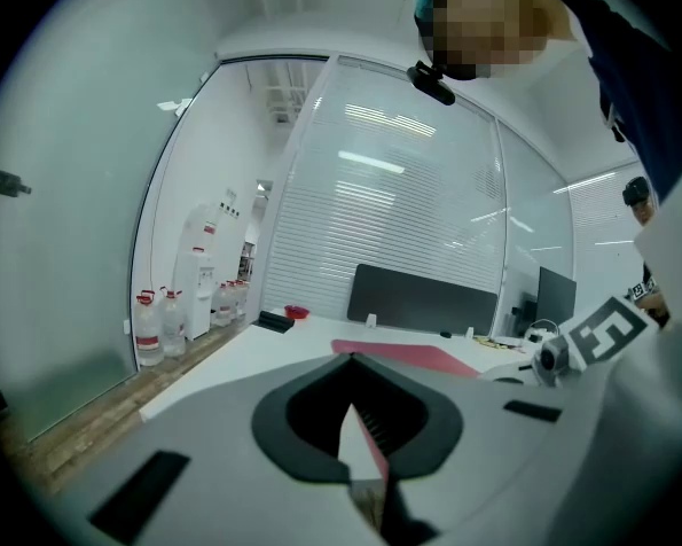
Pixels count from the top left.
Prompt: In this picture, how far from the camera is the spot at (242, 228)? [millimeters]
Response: Roughly 2497 millimeters

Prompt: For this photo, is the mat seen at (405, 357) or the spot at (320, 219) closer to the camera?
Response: The mat seen at (405, 357)

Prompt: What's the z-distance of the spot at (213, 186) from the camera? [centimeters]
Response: Roughly 163.3 centimeters

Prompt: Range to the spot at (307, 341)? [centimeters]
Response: Roughly 46.7 centimeters

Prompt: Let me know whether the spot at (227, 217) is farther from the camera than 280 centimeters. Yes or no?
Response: No

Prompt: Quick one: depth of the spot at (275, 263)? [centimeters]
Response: Roughly 72.3 centimeters

